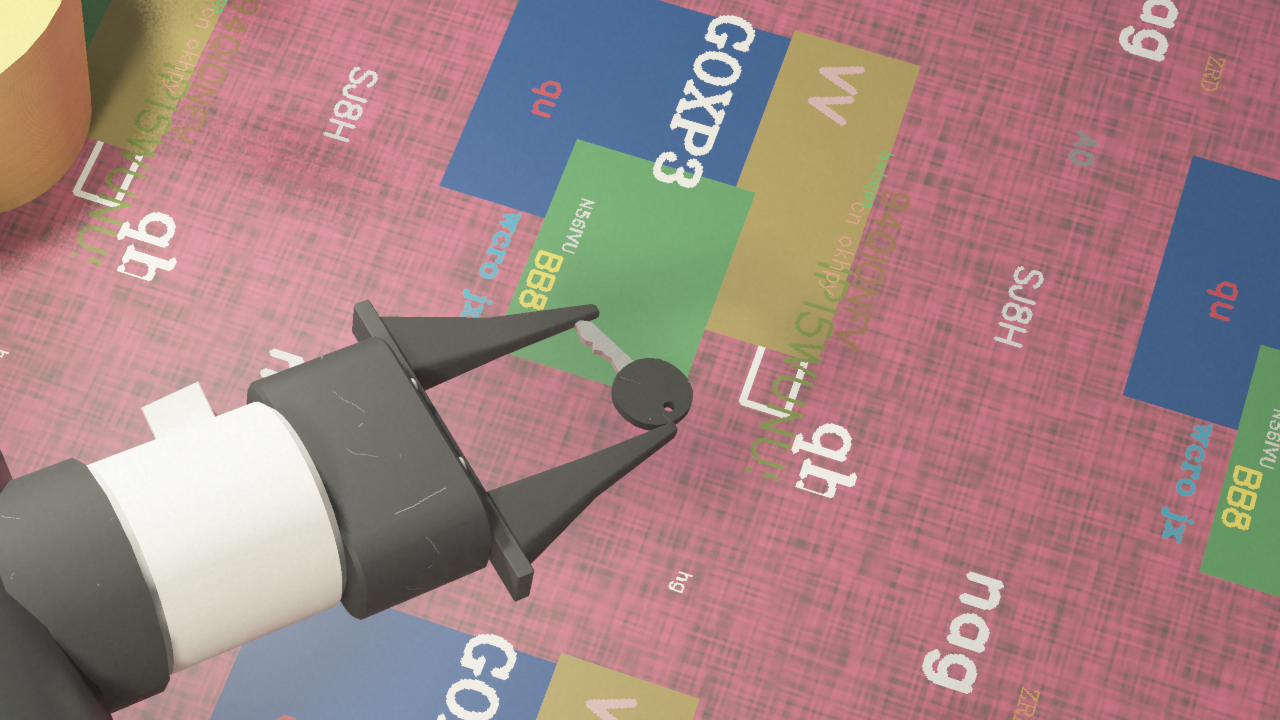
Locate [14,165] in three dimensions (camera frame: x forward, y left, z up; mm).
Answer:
(1036, 265, 82)

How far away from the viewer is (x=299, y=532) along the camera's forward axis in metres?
0.753

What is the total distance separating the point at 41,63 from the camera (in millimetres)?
981

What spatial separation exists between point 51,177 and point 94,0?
9.7 centimetres

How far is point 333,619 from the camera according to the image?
998mm

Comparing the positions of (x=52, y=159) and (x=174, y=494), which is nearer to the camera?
(x=174, y=494)

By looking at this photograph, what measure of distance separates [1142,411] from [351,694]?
1.146 feet

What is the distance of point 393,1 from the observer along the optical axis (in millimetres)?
1117

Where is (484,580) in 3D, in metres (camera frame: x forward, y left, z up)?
(1.004, 0.064, -0.090)

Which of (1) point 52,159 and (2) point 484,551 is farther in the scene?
(1) point 52,159

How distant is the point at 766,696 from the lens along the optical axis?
0.982m

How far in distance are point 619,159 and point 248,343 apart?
18.2cm

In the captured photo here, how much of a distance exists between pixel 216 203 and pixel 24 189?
0.082 meters

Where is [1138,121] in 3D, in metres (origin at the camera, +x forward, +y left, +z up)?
(1.086, -0.221, 0.106)

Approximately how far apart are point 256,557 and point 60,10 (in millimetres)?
320

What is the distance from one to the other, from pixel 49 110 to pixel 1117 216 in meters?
0.459

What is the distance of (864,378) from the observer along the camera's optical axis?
1.038 metres

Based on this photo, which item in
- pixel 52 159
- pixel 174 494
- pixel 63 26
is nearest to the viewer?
pixel 174 494

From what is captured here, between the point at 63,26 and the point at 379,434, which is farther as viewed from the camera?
the point at 63,26

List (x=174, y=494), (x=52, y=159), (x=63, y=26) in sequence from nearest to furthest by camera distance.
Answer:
(x=174, y=494), (x=63, y=26), (x=52, y=159)

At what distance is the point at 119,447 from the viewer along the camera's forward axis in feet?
3.380

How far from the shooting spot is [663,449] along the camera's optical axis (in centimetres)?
102.6

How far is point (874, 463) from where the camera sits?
102.2 cm
